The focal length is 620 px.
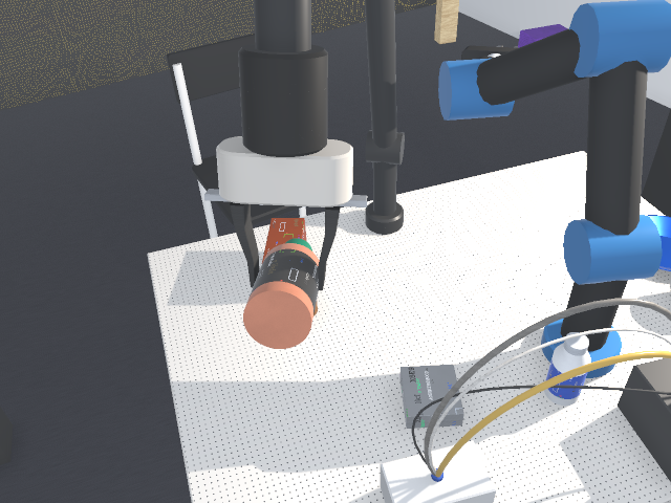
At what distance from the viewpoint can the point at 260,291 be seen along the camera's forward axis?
0.492m

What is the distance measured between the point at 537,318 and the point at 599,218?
0.852ft

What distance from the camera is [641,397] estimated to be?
78.1 centimetres

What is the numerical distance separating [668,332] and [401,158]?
50.7 cm

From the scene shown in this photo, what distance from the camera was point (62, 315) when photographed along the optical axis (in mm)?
2286

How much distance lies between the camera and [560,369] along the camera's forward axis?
31.88 inches

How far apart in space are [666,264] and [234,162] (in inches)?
34.11

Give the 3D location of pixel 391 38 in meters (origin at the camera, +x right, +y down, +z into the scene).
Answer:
(0.080, -0.303, 0.879)

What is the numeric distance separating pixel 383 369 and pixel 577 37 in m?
0.515

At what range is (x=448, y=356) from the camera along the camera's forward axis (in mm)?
923

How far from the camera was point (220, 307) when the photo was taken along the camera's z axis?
102.4 cm

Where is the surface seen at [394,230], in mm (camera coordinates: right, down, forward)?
(110, -40, 1145)

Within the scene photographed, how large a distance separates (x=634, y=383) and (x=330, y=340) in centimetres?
43.1

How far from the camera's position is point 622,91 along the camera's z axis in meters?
0.709

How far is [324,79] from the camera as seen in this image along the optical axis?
0.465 m

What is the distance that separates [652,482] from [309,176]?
0.604 metres

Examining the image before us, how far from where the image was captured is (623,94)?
27.94 inches

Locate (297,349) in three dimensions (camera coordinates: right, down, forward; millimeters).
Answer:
(-58, 149, 948)
